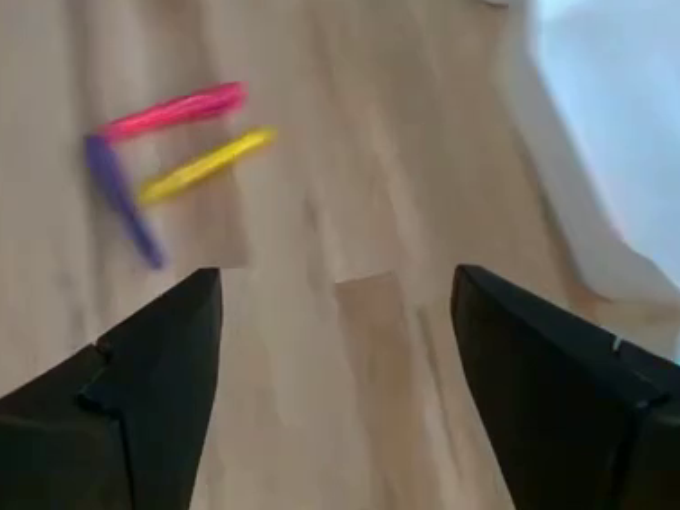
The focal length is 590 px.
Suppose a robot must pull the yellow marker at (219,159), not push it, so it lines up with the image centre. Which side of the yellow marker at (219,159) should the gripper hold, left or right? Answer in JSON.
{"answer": "right"}
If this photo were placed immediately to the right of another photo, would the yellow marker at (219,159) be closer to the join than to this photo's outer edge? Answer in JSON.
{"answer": "yes"}
